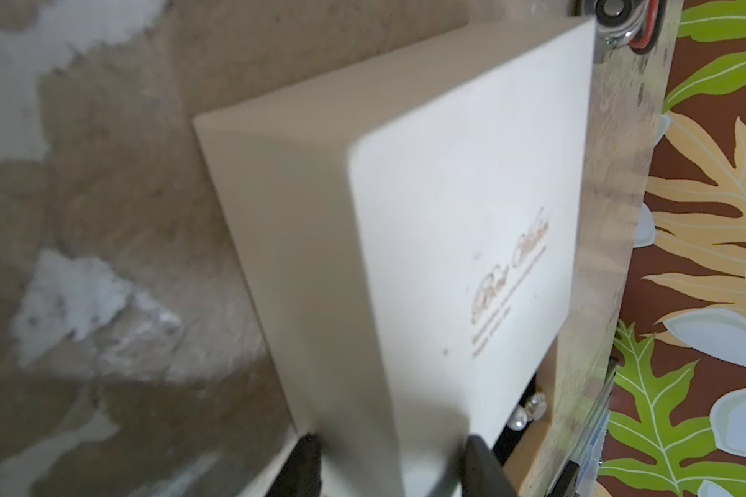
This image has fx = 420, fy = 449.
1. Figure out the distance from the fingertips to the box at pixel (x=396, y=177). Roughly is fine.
7 cm
